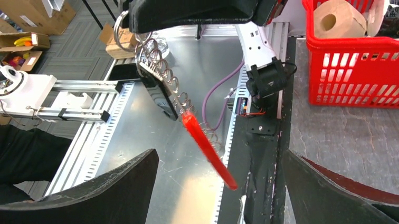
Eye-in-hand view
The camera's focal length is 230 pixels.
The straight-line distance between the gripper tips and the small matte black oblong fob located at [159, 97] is 5.2 cm.
